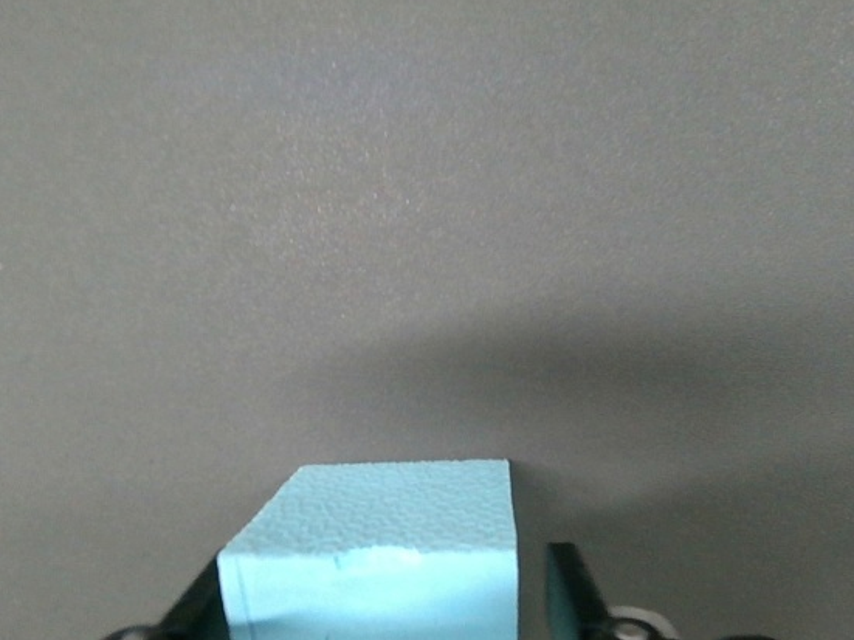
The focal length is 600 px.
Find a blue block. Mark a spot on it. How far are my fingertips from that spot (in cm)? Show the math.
Where the fingertips would meet: at (401, 591), depth ≈ 16.4 cm
Blue block: at (369, 581), depth ≈ 11.1 cm
Ahead = object depth - fingertip depth = 11.1 - 16.4 = -5.3 cm
Right of the fingertips ≈ -0.2 cm
Down from the fingertips ≈ -2.2 cm
Total distance = √(ahead² + right² + down²) = √((-5.3)² + (-0.2)² + (-2.2)²) = 5.7 cm
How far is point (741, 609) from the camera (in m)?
0.171
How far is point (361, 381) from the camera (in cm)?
17.0
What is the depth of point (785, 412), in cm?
16.3
